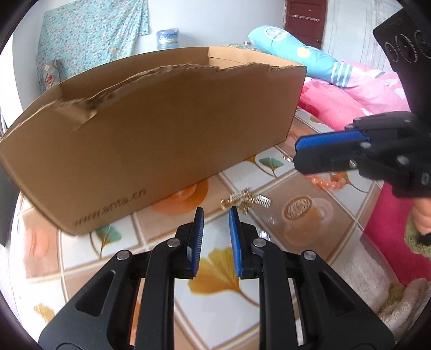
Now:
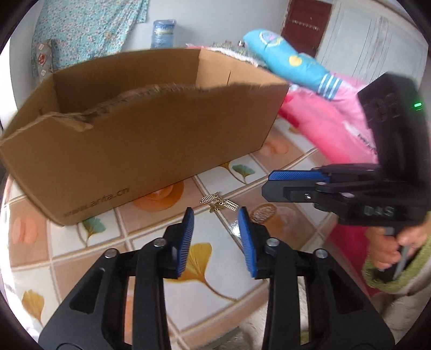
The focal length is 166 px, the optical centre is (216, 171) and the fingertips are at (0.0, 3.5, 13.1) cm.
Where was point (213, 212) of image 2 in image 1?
[244, 210]
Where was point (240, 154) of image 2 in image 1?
[265, 146]
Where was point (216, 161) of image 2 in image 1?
[241, 154]
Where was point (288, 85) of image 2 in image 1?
[305, 68]
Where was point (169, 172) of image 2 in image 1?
[191, 169]
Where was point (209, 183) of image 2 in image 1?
[236, 179]
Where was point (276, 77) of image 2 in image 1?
[292, 62]
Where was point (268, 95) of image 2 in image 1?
[288, 77]
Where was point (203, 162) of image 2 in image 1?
[227, 156]
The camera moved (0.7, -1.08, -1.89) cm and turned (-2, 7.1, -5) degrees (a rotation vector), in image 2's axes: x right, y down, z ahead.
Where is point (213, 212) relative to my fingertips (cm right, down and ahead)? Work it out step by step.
Match in image 1: (244, 210)
Lens distortion: small
With the camera's turn undone = (244, 210) rotated by (2, -7.1, 5) degrees = (220, 205)
Parallax in x = 220 − 213 = 7 px, too small to triangulate
Depth ≈ 16.8 cm
Right of the camera = (x − centre x) × depth / focal length = (213 − 216) × 16.8 / 166 = -0.3 cm
Down from the camera = (y − centre y) × depth / focal length = (212 − 171) × 16.8 / 166 = 4.1 cm
Offset = (right, down, depth) − fingertips = (-0.3, 4.1, 16.8) − (0.0, 3.5, 13.1) = (-0.3, 0.6, 3.7) cm
Between the fingers? no
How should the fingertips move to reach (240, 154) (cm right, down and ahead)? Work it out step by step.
Match in image 1: (265, 146)
Lens distortion: small
With the camera's turn undone = (265, 146) rotated by (2, -7.1, 5) degrees = (246, 144)
Parallax in y = 144 − 154 = -10 px
Pixels from centre = 144 − 171 = -27 px
Depth = (focal length × move down − pixels from centre × move ahead) / parallax = (166 × (-1.08) − (-27) × (-1.89)) / (-10) = (-179.28 − 51.03) / (-10) = -230.31 / (-10) = 23.0 cm
Right of the camera = (x − centre x) × depth / focal length = (240 − 216) × 23.0 / 166 = 3.3 cm
Down from the camera = (y − centre y) × depth / focal length = (154 − 171) × 23.0 / 166 = -2.4 cm
Offset = (right, down, depth) − fingertips = (3.3, -2.4, 23.0) − (0.0, 3.5, 13.1) = (3.3, -5.9, 9.9) cm
Between the fingers? no
